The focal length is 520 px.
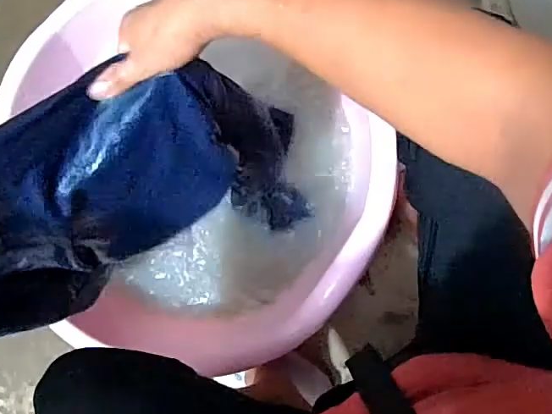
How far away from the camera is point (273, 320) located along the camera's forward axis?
663 millimetres

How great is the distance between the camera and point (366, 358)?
1.573 feet

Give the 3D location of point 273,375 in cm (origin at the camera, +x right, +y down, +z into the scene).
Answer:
(-0.4, 25.1, 74.8)

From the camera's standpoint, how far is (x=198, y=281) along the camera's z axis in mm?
759

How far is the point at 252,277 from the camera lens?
74.7 cm

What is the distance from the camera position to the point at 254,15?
0.959 feet

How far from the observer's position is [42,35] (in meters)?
0.67

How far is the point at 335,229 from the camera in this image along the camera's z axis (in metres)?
0.73

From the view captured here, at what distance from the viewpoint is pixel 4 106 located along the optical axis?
0.68m

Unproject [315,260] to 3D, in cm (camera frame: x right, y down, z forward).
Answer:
(5.5, 7.5, 73.3)

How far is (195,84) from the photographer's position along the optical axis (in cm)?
40.9
